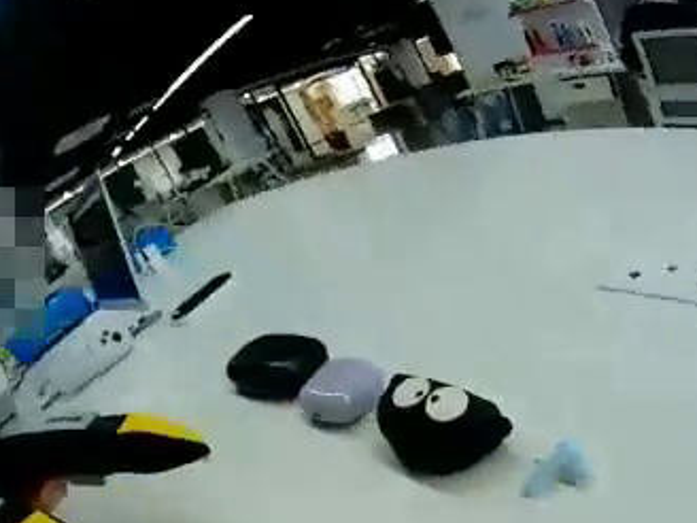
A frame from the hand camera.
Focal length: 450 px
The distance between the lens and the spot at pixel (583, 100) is 89.3 inches.
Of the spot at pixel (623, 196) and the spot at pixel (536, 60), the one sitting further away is the spot at pixel (536, 60).
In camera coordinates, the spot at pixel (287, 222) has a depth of 34.9 inches.
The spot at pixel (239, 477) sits 9.9 inches from the camera.
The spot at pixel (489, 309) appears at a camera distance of 12.8 inches.
